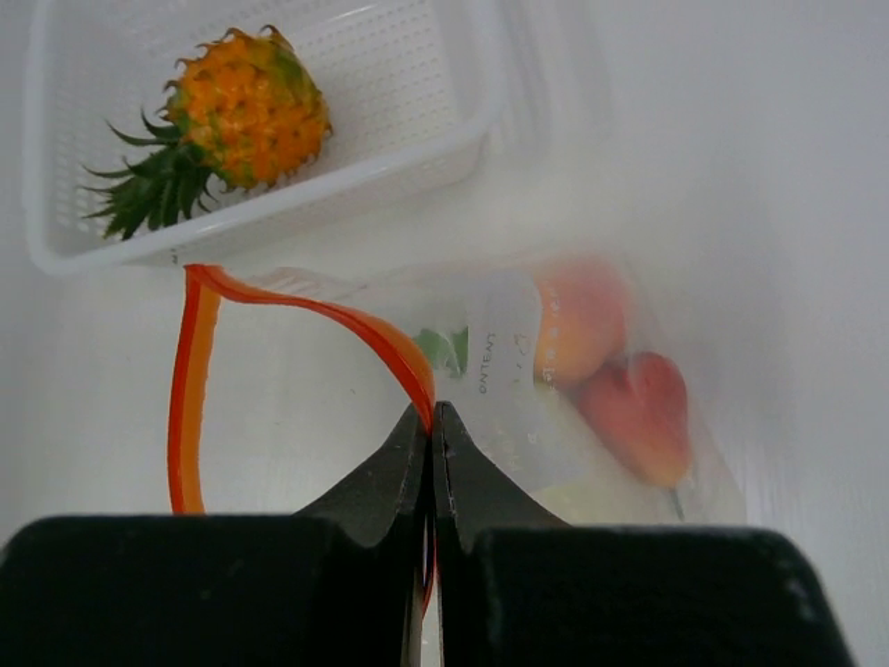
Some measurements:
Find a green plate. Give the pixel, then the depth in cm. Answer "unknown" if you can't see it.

unknown

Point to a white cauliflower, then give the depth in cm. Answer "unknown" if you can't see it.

unknown

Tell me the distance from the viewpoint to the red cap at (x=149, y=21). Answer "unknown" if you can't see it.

unknown

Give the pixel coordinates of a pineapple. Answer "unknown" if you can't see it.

(x=247, y=122)

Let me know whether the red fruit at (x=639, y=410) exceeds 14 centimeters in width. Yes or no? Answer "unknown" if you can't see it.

no

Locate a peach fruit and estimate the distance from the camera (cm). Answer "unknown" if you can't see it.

(x=577, y=323), 36.3 centimeters

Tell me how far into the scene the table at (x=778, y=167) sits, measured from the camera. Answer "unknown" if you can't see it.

~36.2 centimeters

